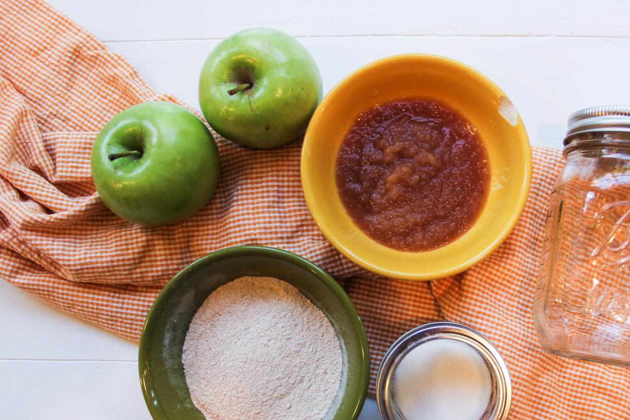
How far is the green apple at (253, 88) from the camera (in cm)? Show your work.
Edge pixels: (199, 88), (322, 88)
Actual span ≈ 7.3 cm
Span in pixels = 322 − 199 = 123 px
Focal length ≈ 710 px
Depth = focal length × actual span / span in pixels = 710 × 7.3 / 123 = 42.1 cm
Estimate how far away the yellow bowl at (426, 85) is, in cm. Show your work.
Edge pixels: (300, 167), (531, 167)
Actual span ≈ 14.1 cm
Span in pixels = 531 − 300 = 231 px
Depth = focal length × actual span / span in pixels = 710 × 14.1 / 231 = 43.3 cm
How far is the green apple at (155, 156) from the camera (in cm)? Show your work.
Edge pixels: (90, 163), (220, 163)
Actual span ≈ 7.7 cm
Span in pixels = 220 − 90 = 130 px
Depth = focal length × actual span / span in pixels = 710 × 7.7 / 130 = 42.1 cm
